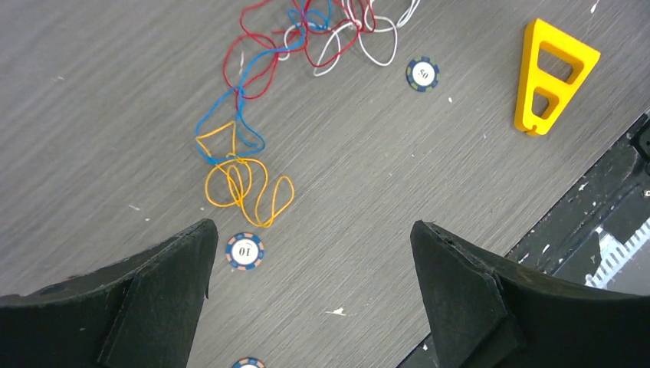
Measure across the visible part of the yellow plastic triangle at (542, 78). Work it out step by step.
Physical span ≈ 12.6 cm
Endpoints: (515, 127), (567, 34)
Span in the image = √((567 − 515)² + (127 − 34)²) = 107 px
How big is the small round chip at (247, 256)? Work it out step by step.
Physical span ≈ 4.1 cm
Endpoints: (236, 234), (253, 268)
Span in the image = √((253 − 236)² + (268 − 234)²) = 38 px
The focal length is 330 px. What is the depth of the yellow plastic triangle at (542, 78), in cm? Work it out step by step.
Distance from the camera = focal length × physical span / span in the image = 330 × 12.6 / 107 = 38.9 cm
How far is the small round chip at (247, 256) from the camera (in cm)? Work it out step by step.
Distance from the camera = focal length × physical span / span in the image = 330 × 4.1 / 38 = 35.6 cm
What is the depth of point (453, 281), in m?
0.103
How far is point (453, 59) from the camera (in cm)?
39.0
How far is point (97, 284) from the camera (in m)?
0.074
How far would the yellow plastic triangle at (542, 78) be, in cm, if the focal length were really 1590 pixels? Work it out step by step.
Distance from the camera = focal length × physical span / span in the image = 1590 × 12.6 / 107 = 187.2 cm
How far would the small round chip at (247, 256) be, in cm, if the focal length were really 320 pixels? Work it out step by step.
Distance from the camera = focal length × physical span / span in the image = 320 × 4.1 / 38 = 34.5 cm
